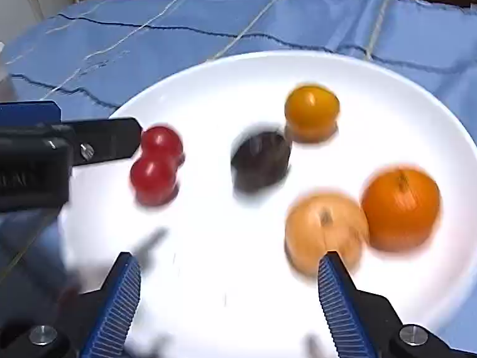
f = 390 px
> How wide is the dark brown fruit at (261, 157), so I know how far to open the claw, in metres?
It measures about 0.036m.
> Tell which is farther away: the white oval ceramic dish or the dark brown fruit at (261, 157).
the dark brown fruit
